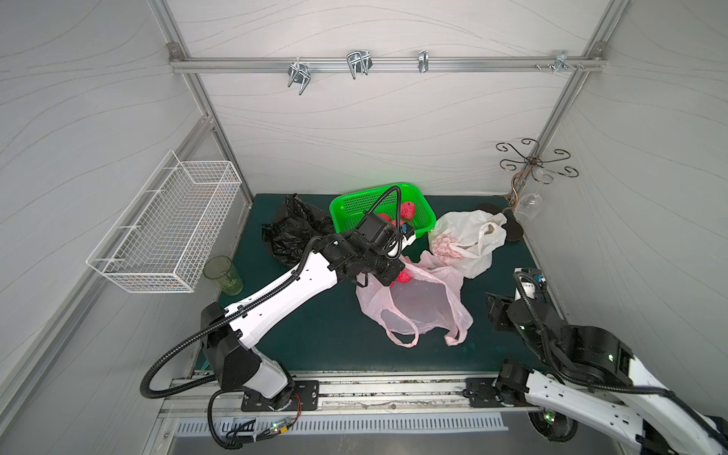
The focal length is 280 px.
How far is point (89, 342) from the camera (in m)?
0.550
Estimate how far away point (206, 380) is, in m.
0.459
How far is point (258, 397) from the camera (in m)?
0.742
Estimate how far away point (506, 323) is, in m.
0.594
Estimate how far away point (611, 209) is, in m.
0.766
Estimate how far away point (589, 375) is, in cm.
43.2
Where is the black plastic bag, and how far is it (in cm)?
(289, 235), 97.7 cm
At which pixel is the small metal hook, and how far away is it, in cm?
(423, 65), 80.3 cm
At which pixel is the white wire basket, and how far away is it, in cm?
(159, 239), 69.4 cm
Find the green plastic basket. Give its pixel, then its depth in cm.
(349, 209), 115.8 cm
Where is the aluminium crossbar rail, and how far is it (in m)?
(565, 63), 0.768 m
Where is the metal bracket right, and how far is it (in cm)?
(561, 61), 78.3 cm
